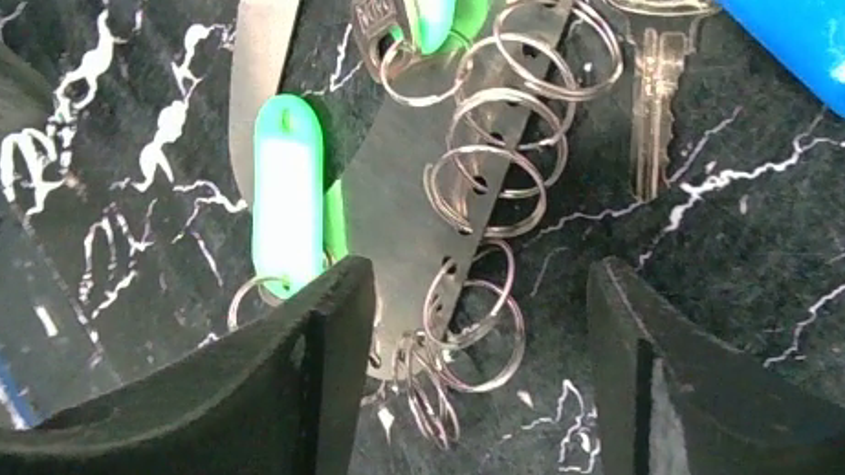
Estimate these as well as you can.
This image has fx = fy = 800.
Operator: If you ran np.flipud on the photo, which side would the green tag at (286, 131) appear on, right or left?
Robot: left
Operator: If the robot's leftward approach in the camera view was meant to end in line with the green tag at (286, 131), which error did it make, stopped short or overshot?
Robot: stopped short
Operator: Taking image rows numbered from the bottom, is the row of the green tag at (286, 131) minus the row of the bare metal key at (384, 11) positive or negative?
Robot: negative
